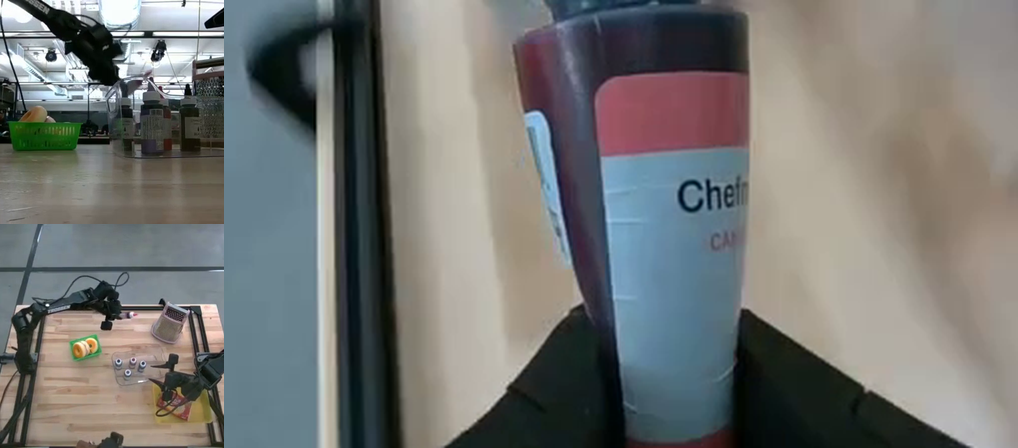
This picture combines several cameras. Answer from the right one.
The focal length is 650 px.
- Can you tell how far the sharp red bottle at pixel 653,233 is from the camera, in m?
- 0.081 m
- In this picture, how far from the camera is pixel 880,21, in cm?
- 28.6 cm
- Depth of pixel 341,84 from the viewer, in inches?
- 13.1 in
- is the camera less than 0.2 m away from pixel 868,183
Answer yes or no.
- no
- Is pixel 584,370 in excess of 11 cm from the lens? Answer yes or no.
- no
